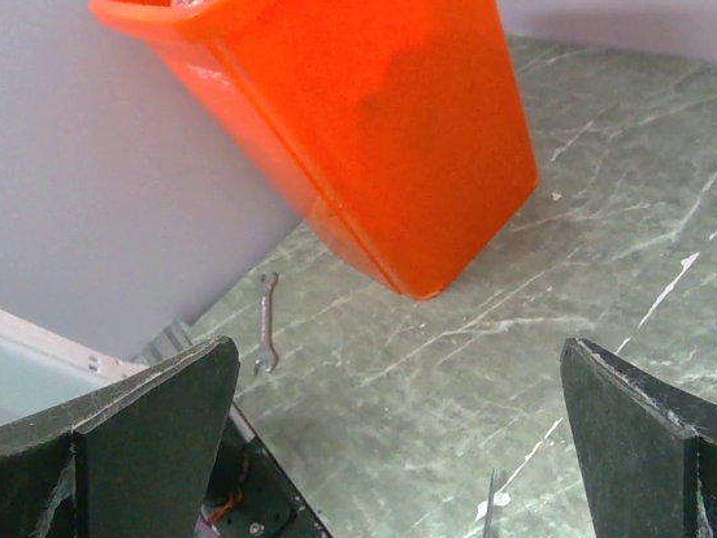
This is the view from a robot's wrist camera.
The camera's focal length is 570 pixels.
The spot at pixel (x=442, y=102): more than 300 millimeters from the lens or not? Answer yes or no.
Yes
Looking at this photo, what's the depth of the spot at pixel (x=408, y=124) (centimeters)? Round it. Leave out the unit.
52
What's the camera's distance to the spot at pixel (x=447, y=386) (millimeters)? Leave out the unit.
560
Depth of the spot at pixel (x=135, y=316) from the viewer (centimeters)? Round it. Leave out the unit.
81
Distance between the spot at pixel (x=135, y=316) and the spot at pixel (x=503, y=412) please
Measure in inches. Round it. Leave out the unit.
21
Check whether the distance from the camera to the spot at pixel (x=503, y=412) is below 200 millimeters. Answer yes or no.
No
